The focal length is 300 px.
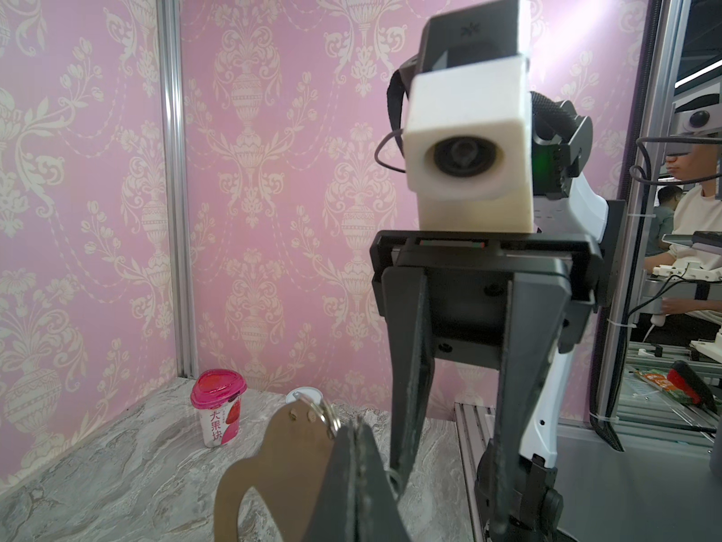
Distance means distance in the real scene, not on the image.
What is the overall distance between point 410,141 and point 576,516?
622 millimetres

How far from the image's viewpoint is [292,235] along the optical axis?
29.33 inches

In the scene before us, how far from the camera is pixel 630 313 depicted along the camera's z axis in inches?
23.25

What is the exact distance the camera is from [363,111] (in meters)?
0.664

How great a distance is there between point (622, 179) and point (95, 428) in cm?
115.2

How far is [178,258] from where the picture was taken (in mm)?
788

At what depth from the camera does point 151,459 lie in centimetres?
54.1

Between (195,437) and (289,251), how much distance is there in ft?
1.350

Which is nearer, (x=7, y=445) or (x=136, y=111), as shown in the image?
(x=7, y=445)

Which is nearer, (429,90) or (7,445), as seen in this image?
(429,90)

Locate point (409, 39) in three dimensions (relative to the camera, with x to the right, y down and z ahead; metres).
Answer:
(0.099, -0.449, 0.623)

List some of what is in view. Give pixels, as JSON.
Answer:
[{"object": "keyring", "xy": [264, 450]}]

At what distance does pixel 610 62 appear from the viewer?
0.563 metres

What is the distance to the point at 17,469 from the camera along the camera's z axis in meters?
0.505

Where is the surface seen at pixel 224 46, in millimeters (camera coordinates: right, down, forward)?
(-321, -493, 699)

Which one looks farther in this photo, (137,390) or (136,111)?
(137,390)

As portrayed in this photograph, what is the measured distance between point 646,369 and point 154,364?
4.398 ft

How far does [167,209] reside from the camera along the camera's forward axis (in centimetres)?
76.4
